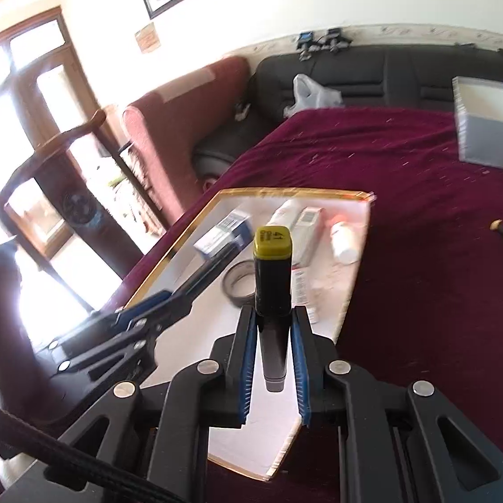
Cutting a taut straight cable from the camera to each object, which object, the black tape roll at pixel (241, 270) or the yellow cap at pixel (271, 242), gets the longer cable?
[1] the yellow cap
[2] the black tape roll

2

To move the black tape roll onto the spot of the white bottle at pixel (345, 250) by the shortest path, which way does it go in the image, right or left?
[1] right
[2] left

1

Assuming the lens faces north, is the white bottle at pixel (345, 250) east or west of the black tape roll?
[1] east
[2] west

1

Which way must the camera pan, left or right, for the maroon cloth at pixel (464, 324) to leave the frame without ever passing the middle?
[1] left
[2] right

1

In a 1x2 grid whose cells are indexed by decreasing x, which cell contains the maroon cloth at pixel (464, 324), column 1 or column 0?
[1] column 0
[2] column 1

1

